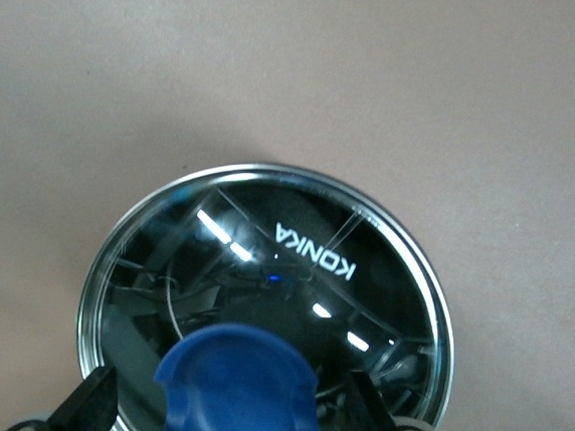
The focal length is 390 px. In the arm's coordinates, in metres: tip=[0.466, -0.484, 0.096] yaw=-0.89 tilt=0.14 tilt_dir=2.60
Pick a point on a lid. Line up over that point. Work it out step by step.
Lid: pixel (334, 282)
Going straight down, the gripper lands at: (231, 392)
Error right in the image: about 0.043 m
Error up in the image: about 0.041 m
Image right, in the arm's axes = (cos(yaw), sin(yaw)) = (cos(-0.89), sin(-0.89)) = (0.629, -0.777)
Image up, in the arm's axes = (-sin(yaw), cos(yaw)) = (0.777, 0.629)
Move = error right * image right + error up * image up = 0.043 * (0.629, -0.777) + 0.041 * (0.777, 0.629) = (0.059, -0.008) m
New position = tip + move = (0.466, -0.484) + (0.059, -0.008) = (0.525, -0.492) m
Distance to move = sqrt(0.059^2 + (-0.008)^2) = 0.060 m
Lined up already (within 0.02 m)? 0.060 >= 0.02, so no
